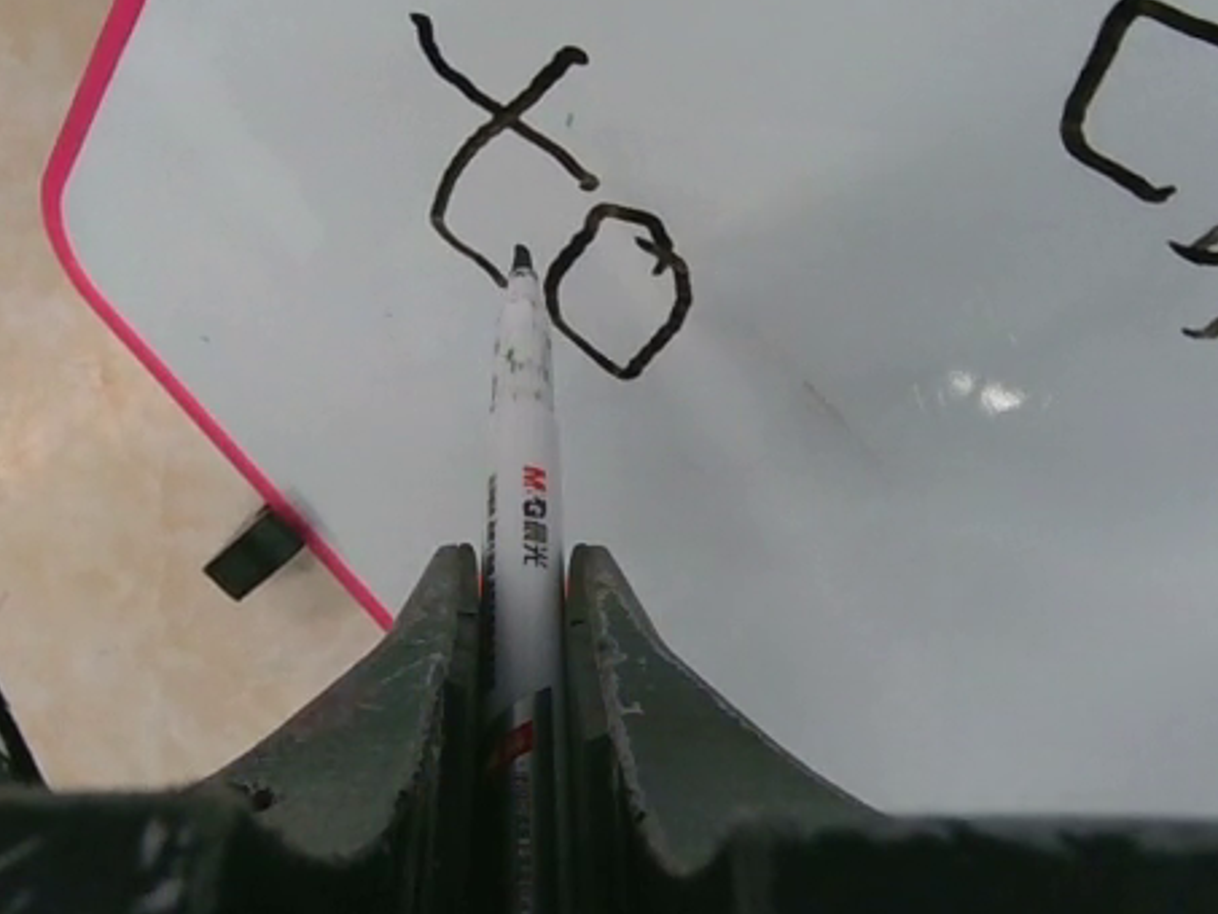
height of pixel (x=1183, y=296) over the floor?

Its height is 0.177 m.

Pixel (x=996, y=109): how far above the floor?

It's 0.174 m up.

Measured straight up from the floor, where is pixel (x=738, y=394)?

Its height is 0.126 m.

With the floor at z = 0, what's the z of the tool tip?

I'd estimate 0.184 m.

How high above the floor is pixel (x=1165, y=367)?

Its height is 0.171 m.

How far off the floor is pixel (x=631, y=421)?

It's 0.109 m up.

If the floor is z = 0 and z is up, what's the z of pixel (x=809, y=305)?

Its height is 0.143 m.

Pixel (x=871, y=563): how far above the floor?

Its height is 0.126 m.

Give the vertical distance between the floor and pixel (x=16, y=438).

It's 0.000 m up.

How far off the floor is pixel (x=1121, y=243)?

It's 0.175 m up.

